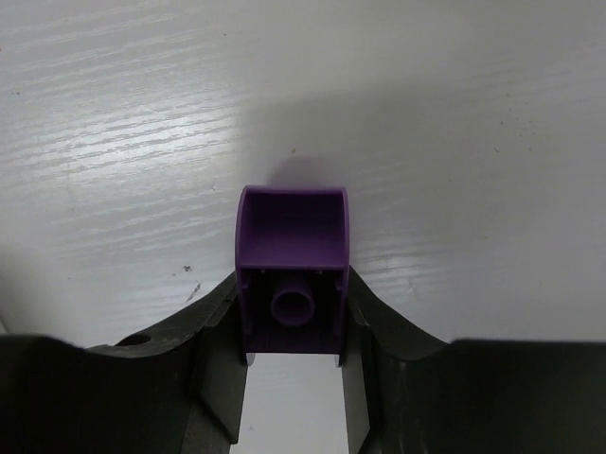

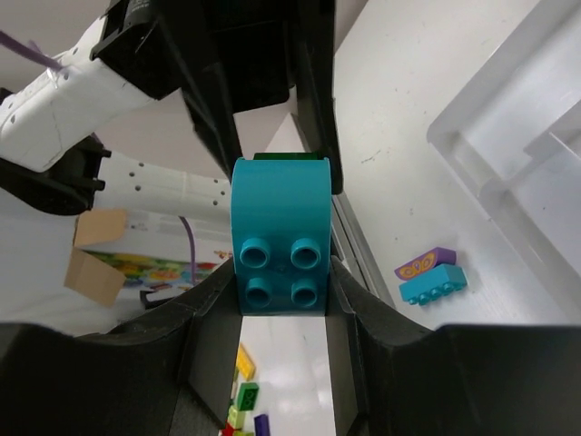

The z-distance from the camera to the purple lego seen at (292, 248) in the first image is 4.3 in.
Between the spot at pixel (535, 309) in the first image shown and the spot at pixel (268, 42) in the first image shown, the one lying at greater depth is the spot at pixel (535, 309) in the first image shown.
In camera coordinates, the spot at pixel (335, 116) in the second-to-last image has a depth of 5.0 in.
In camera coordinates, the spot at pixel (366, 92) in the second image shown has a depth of 22.8 in.
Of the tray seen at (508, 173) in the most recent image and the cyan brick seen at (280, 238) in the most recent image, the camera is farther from the tray.
